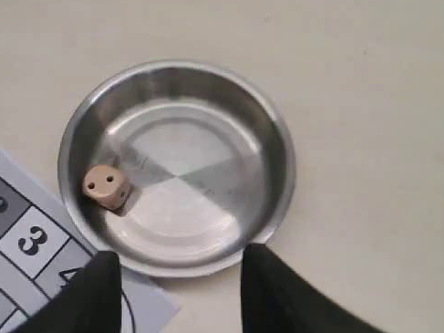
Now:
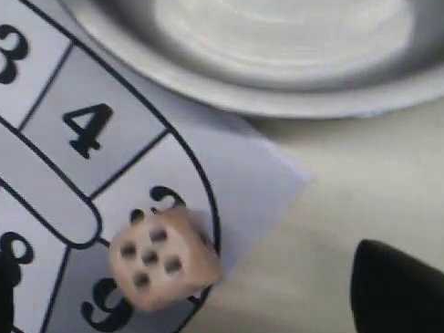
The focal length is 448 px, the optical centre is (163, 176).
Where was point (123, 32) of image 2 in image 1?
[100, 236]
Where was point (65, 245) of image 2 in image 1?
out of view
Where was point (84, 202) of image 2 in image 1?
hidden
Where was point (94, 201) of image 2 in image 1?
hidden
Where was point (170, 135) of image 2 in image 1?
hidden
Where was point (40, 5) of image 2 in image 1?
[55, 218]
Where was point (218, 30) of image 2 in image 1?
[141, 237]
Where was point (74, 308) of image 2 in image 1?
out of view
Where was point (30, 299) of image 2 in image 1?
out of view
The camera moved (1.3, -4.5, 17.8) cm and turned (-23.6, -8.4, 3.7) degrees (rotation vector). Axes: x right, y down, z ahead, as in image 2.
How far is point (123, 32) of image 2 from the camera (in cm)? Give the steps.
Same point in image 1: (100, 236)
Lens distortion: small
Without the rotation = (100, 236) rotated by (23.6, 8.4, -3.7) degrees = (164, 50)
Disparity in x = 164 − 123 = 41 px
Pixels from centre = 164 − 163 = 1 px
Depth = (focal length × move right − pixels from centre × move ahead) / disparity = (448 × 1.3 − 1 × 17.8) / 41 = (582.4 − 17.8) / 41 = 564.6 / 41 = 13.8 cm
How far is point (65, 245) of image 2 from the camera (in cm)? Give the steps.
Same point in image 1: out of view, so can't triangulate
Depth ≈ 18.2 cm
